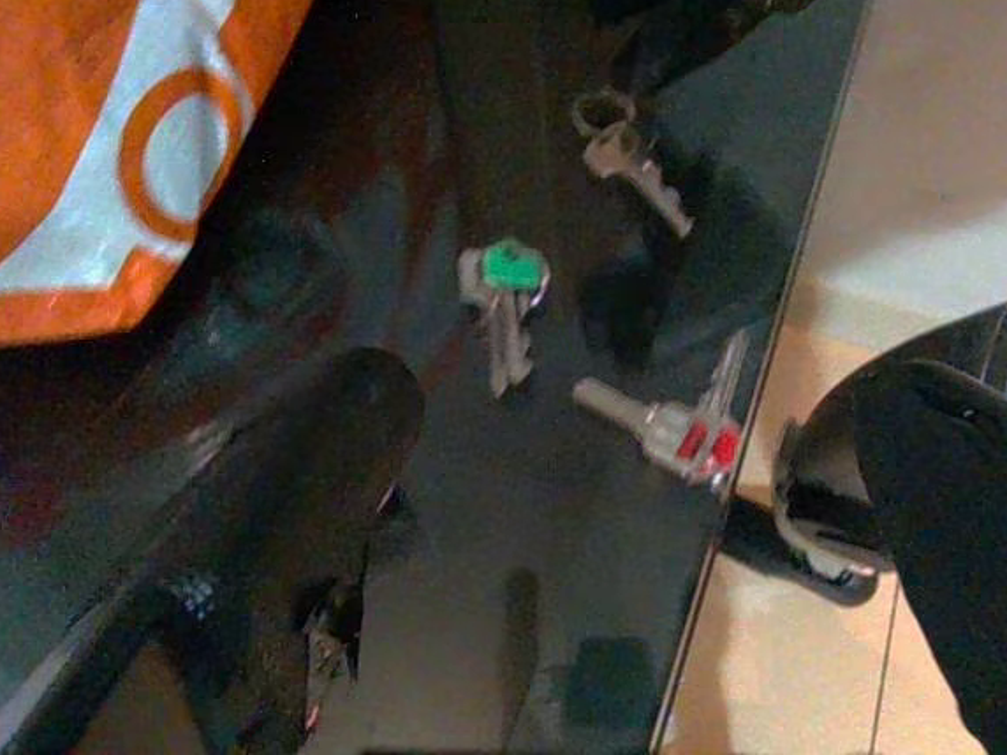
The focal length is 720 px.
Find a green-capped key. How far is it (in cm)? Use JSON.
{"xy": [509, 266], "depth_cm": 24.5}
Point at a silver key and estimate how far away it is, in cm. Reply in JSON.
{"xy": [615, 152], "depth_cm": 27.2}
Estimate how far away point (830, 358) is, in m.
0.91
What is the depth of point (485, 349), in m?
0.24
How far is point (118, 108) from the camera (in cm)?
20.9
